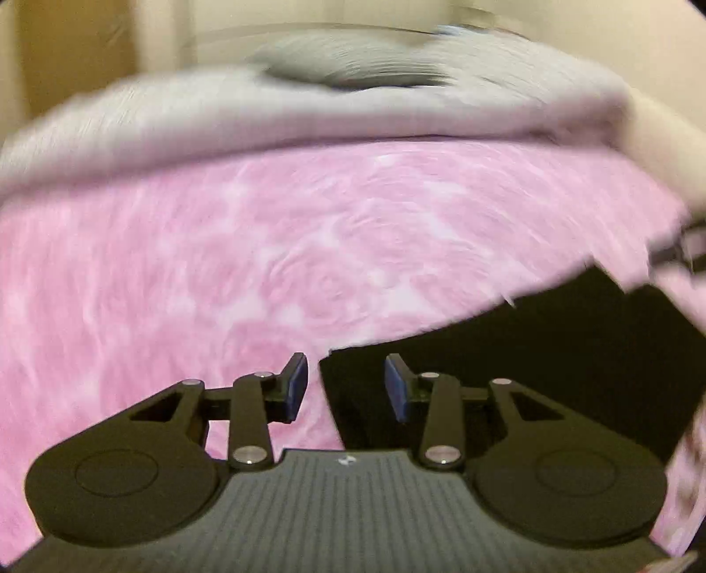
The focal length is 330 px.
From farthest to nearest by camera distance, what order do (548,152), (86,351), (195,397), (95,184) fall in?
(548,152)
(95,184)
(86,351)
(195,397)

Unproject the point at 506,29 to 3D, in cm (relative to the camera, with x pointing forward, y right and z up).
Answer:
(127.0, 89.1, 141.2)

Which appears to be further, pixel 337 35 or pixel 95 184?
pixel 337 35

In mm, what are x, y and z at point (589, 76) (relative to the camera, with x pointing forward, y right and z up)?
(657, 754, 640)

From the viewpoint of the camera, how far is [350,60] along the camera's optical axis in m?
0.592

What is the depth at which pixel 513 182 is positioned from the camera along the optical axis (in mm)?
569

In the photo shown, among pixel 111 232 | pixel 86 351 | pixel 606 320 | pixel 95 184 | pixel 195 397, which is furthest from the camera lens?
pixel 95 184

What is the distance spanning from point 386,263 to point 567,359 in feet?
0.752

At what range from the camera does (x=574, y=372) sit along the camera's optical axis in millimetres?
249

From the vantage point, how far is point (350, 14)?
5.033 ft

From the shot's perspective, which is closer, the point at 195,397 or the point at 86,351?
the point at 195,397

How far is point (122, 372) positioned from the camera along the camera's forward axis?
251mm

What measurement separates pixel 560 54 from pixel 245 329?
50.17 inches

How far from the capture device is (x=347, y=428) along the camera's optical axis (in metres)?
0.234

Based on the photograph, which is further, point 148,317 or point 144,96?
point 144,96

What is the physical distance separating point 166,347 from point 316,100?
1.689ft

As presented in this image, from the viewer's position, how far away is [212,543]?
0.119 feet

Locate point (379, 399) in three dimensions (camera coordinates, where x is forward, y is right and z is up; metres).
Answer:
(0.247, 0.026, -0.092)

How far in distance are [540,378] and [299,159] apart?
51.4 cm

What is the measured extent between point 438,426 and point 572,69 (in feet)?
3.748

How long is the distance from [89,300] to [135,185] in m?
0.294

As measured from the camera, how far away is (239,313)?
31.8 cm

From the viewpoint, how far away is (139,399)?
23.4cm
